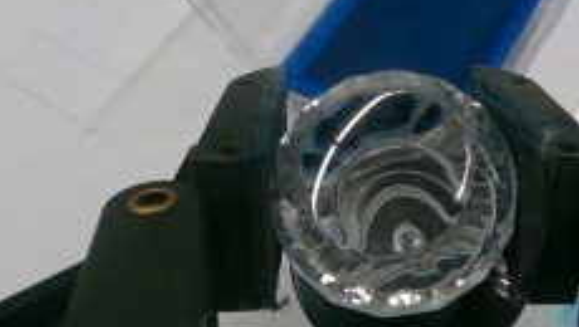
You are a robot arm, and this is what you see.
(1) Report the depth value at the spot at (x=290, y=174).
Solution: 0.090 meters
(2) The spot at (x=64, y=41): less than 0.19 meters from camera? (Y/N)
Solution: N
